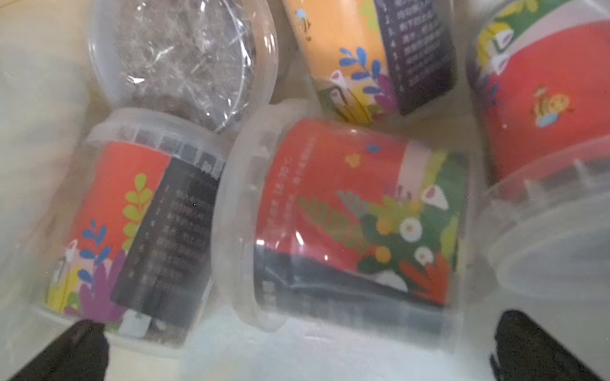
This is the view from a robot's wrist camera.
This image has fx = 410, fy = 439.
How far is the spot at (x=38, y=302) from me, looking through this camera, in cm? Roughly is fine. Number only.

14

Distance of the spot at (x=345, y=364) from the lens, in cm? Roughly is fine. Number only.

15

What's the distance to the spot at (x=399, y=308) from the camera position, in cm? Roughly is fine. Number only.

11

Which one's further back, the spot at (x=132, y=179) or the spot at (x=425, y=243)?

spot at (x=132, y=179)

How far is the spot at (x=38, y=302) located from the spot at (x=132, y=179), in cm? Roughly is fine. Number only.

5

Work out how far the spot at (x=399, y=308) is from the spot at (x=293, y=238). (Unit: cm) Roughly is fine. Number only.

3

